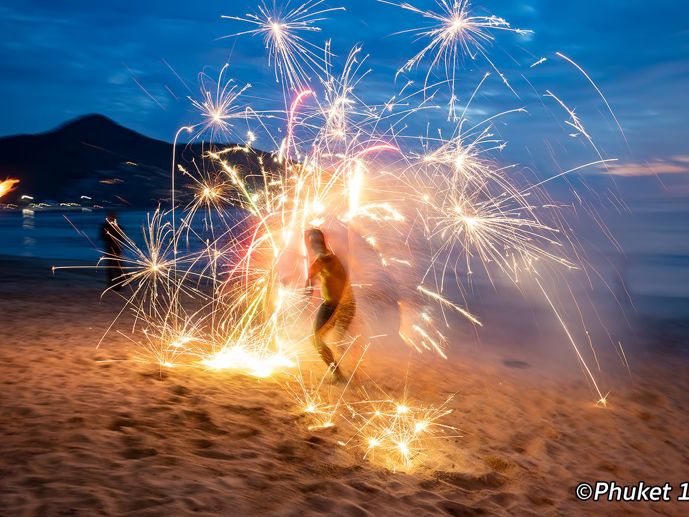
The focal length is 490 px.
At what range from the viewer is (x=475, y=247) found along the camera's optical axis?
31636mm

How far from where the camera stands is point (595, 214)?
143ft

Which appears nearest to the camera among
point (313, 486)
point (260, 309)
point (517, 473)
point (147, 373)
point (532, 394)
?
point (313, 486)

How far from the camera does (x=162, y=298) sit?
11734 mm

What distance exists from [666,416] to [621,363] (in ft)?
7.79

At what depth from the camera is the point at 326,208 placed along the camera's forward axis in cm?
752

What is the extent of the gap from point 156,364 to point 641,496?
17.1 feet

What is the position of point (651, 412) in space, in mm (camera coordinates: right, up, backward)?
(3899, -1960, -6068)

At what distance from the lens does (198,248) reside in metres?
29.8

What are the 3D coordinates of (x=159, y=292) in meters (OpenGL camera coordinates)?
(-4.78, -0.88, -12.77)

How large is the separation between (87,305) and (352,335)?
16.6 ft

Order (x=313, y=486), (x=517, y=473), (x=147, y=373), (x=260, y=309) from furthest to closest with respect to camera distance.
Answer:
(x=260, y=309), (x=147, y=373), (x=517, y=473), (x=313, y=486)

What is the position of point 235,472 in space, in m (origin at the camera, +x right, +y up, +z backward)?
(-0.77, -1.51, -3.44)

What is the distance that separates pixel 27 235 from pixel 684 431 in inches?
1624

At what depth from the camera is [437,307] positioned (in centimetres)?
1330

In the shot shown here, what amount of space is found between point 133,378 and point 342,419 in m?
2.27

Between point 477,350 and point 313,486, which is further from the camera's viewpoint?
point 477,350

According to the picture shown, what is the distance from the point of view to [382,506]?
336cm

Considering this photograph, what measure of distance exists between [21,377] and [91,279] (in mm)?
8385

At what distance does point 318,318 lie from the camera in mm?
5605

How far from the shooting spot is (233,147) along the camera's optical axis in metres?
7.56

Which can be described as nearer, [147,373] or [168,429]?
[168,429]

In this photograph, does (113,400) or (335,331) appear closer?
(113,400)
